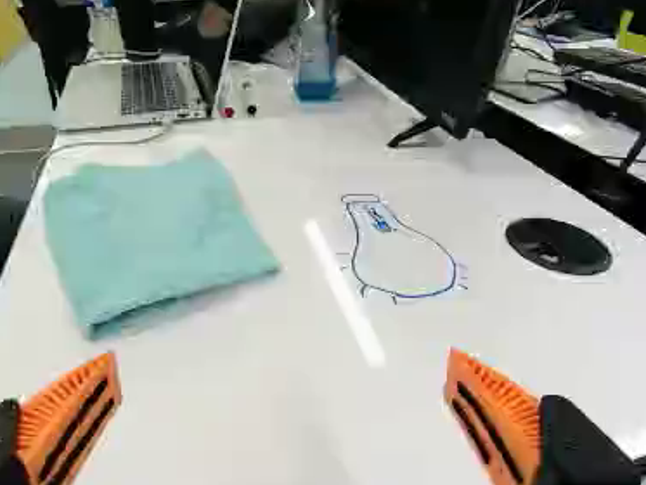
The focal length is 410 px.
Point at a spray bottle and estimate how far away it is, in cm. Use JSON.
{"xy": [319, 6], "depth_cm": 63.0}
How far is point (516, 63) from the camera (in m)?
0.796
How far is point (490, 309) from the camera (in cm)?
32.1
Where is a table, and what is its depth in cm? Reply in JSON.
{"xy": [277, 359], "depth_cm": 28.4}
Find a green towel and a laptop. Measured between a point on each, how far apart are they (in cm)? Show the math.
Green towel: pixel (151, 236), depth: about 37.3 cm
Laptop: pixel (134, 90), depth: about 69.9 cm
Difference in the image plane: about 30.3 cm
Depth difference = 69.9 - 37.3 = 32.6 cm
Straight-line distance = sqrt(difference in the image plane^2 + depth difference^2) = sqrt(30.3^2 + 32.6^2) = 44.5 cm
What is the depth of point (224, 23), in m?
0.597
